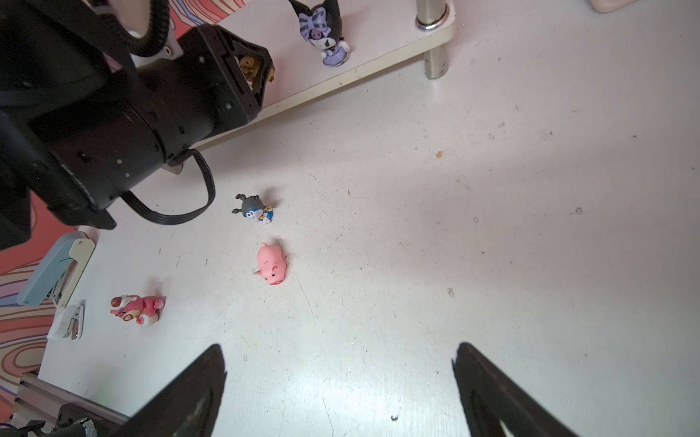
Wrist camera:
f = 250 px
What distance is the pink pig near column 270, row 264 from the robot's fingertips? [mm]
Answer: 225 millimetres
